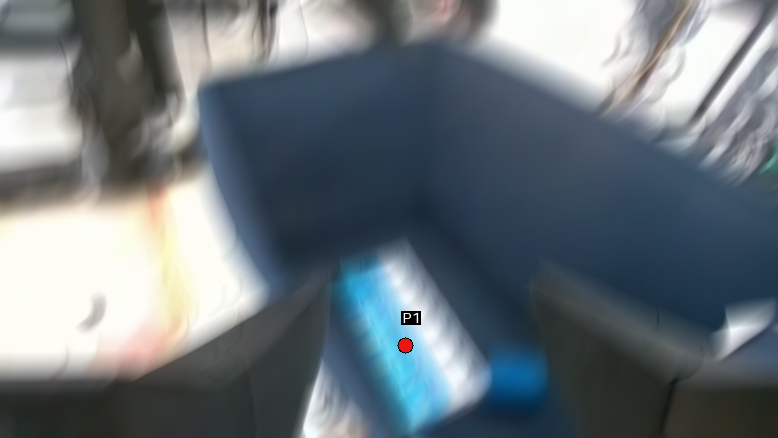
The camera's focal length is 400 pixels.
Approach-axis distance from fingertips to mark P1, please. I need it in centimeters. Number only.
23.6
